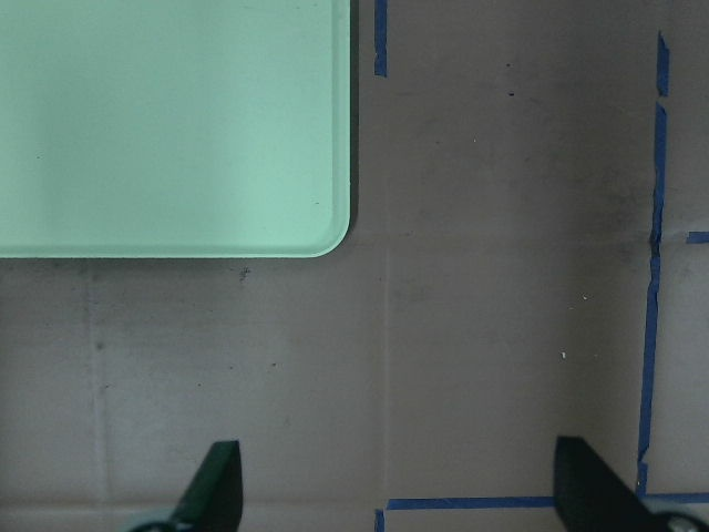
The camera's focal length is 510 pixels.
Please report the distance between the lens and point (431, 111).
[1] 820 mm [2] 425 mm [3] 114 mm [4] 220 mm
2

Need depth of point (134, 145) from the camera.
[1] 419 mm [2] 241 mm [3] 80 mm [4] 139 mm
1

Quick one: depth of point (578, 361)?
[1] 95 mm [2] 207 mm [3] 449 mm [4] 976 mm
3

